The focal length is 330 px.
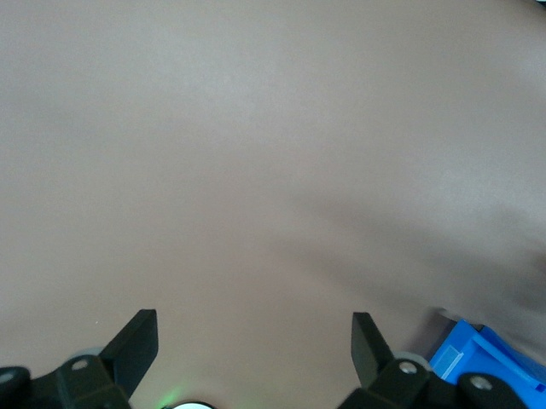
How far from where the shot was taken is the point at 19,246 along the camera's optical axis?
0.65m

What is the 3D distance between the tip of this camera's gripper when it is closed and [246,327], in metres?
0.51

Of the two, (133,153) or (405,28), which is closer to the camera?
(405,28)

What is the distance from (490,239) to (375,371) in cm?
57.0

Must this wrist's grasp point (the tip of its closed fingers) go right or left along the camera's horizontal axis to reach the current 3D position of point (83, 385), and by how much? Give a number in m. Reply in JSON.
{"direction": "left", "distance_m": 0.046}

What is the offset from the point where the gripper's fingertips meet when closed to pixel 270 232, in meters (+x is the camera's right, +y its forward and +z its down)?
(0.000, 0.437, -0.018)

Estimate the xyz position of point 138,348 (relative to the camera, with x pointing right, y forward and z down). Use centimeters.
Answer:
(-5.4, 13.1, 5.6)

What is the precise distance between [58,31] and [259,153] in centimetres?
40.8

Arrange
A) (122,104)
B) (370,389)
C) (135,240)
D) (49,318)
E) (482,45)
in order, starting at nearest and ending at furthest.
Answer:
(370,389)
(482,45)
(122,104)
(135,240)
(49,318)

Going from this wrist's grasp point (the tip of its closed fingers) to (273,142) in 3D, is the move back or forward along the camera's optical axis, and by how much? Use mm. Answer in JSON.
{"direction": "forward", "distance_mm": 409}

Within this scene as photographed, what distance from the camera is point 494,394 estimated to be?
3.58 inches

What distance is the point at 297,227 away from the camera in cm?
59.6

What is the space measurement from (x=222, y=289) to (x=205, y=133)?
0.954ft

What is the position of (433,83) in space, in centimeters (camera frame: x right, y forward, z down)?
(25.8, 53.6, -20.4)

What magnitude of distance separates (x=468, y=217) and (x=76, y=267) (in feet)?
2.42

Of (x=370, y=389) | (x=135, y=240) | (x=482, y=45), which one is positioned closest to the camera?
(x=370, y=389)

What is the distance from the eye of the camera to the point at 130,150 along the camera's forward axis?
1.955 feet

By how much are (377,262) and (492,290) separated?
0.21 meters

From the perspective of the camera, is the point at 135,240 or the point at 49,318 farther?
the point at 49,318

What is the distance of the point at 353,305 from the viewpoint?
0.61 meters

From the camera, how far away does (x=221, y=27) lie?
546 mm

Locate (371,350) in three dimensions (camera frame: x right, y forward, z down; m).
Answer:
(0.034, 0.118, 0.051)

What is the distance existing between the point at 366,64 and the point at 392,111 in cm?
8.7

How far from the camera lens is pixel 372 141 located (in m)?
0.56

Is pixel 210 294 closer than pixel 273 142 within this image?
No

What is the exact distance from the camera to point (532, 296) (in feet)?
1.92

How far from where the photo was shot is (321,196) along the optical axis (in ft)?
1.91
